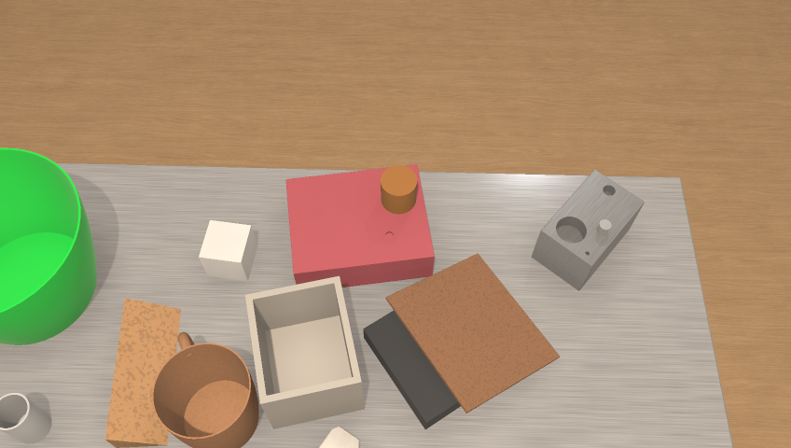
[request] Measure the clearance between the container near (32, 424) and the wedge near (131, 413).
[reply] 67mm
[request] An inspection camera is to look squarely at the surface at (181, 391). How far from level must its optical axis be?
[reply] 6 degrees
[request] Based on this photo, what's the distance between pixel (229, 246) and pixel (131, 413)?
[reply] 190mm
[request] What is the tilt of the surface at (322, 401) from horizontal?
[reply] 90 degrees
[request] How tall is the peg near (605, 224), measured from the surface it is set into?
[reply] 12mm
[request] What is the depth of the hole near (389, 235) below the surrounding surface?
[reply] 3mm
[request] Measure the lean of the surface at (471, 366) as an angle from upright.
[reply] 76 degrees
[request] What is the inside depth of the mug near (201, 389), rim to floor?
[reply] 86mm
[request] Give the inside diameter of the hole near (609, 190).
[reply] 14mm
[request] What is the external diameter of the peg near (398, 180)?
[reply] 38mm
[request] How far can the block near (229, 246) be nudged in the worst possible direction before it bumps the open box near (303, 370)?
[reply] 58mm
